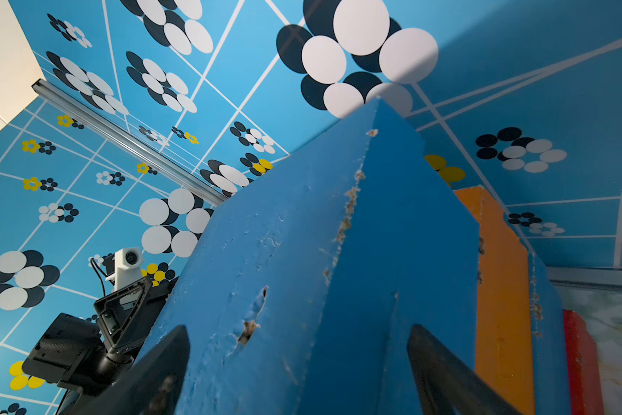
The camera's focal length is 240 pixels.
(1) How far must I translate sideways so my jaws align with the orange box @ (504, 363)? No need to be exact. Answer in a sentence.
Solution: My estimate is 0.14 metres to the right.
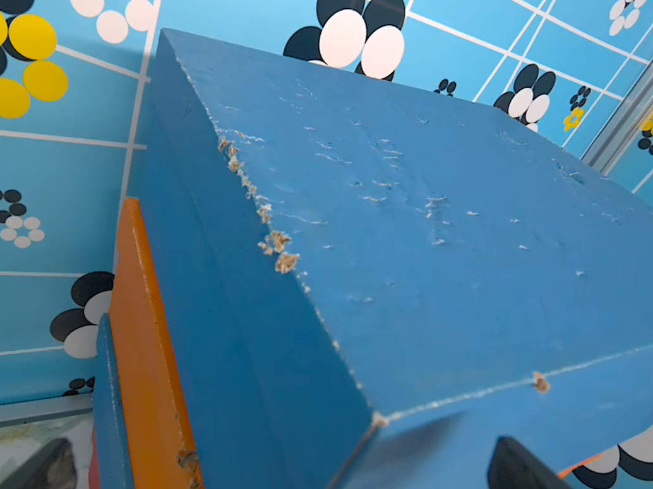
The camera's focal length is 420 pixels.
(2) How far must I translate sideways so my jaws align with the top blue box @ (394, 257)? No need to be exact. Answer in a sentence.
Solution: My estimate is 0.04 metres to the right.
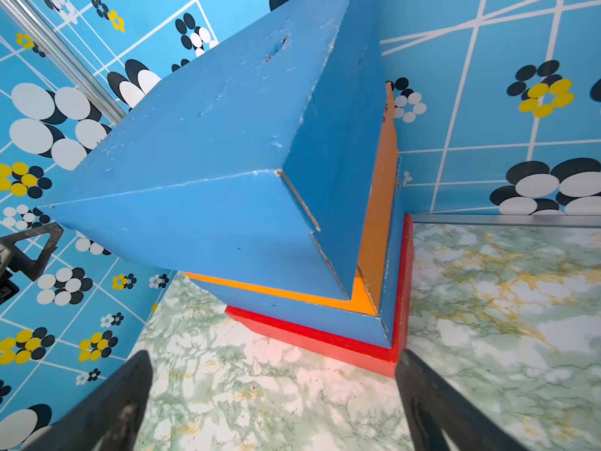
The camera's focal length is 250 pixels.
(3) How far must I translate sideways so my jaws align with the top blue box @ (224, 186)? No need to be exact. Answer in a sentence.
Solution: My estimate is 0.02 metres to the left.
